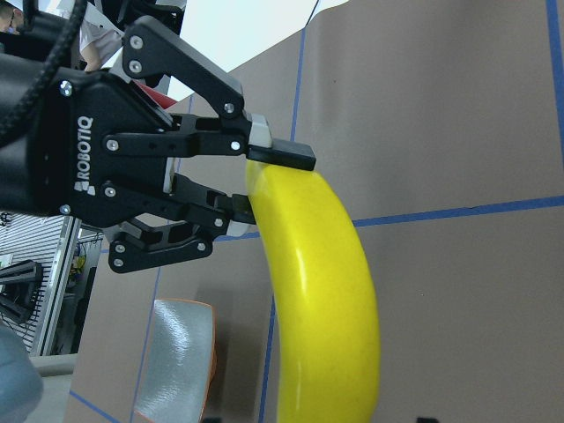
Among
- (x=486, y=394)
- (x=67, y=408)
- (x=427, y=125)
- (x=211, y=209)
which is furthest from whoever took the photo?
(x=67, y=408)

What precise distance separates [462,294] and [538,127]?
0.19m

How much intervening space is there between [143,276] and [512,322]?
2.715 ft

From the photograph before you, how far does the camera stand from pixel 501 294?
409 mm

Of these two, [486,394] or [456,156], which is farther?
[456,156]

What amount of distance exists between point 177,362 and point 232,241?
9.11 inches

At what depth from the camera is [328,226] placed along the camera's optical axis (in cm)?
17.9

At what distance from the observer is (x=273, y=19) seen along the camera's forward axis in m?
1.08

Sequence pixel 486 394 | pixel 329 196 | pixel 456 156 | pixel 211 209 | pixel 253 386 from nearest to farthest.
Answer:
pixel 329 196
pixel 211 209
pixel 486 394
pixel 456 156
pixel 253 386

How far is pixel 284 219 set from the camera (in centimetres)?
18.0

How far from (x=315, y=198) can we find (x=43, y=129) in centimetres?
12.6

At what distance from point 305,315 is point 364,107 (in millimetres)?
510

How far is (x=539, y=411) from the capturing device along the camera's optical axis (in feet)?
1.19

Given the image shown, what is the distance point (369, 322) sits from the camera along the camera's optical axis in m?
0.15

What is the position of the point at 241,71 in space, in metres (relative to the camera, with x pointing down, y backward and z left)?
(-0.308, -0.906, 0.092)

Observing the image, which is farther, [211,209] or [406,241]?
[406,241]

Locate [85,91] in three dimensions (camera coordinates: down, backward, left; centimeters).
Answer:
(-5.3, -18.2, 8.8)

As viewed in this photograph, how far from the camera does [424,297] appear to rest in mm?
467

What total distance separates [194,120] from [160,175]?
0.03 meters

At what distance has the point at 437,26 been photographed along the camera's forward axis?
0.55 metres

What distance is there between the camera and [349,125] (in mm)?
623

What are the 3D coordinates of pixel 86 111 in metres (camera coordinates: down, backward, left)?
(-0.045, -0.187, 0.090)
